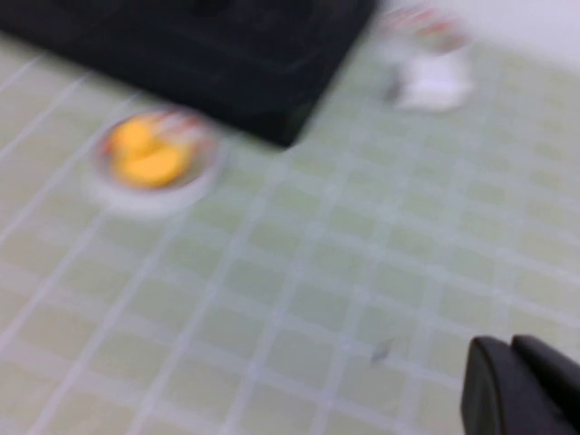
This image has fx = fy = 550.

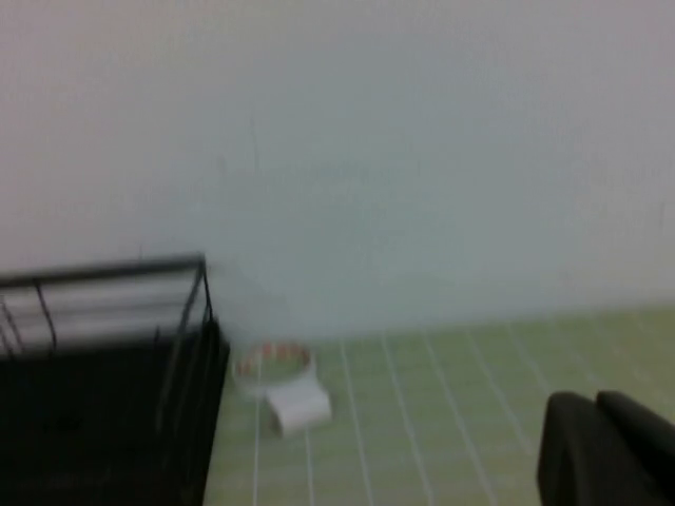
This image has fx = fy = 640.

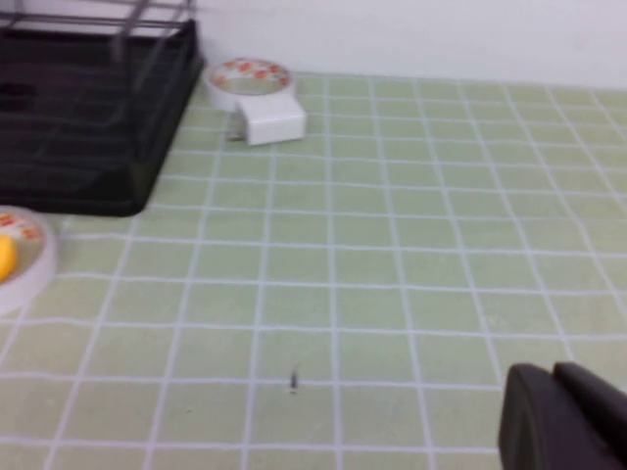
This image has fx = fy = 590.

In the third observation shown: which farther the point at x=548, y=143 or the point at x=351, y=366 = point at x=548, y=143
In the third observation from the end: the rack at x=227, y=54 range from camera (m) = 0.47
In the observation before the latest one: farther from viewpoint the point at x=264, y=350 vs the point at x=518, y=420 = point at x=264, y=350
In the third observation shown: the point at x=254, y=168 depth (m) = 0.49
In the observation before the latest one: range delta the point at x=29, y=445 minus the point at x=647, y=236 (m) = -0.12
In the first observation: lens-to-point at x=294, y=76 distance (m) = 0.46
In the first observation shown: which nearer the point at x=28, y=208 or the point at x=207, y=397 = point at x=207, y=397
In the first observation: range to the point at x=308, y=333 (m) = 0.35
